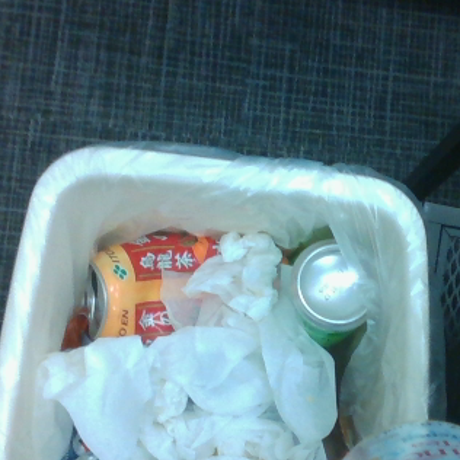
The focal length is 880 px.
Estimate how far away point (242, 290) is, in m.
0.572
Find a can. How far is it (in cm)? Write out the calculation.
Location: (331, 309)
Edges: (308, 248), (346, 336)
Size in pixels = sqrt((346 - 308)**2 + (336 - 248)**2) = 96 px
True size ~ 6.2 cm
Depth = focal length * true size / size in pixels = 880 * 6.2 / 96 = 56.8 cm
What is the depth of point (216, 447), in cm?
54.7
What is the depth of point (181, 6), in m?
0.827
